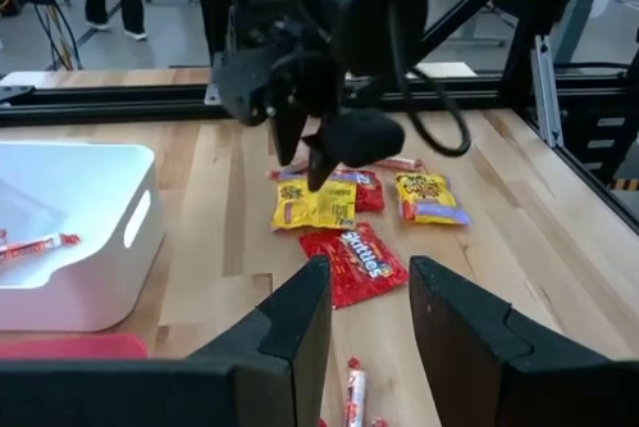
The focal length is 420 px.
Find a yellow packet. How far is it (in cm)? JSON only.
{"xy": [323, 209], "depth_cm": 40.5}
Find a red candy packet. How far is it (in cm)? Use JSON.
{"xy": [369, 272], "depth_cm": 35.7}
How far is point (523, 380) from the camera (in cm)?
5.4
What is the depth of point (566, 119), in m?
0.64
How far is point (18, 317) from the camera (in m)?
0.28
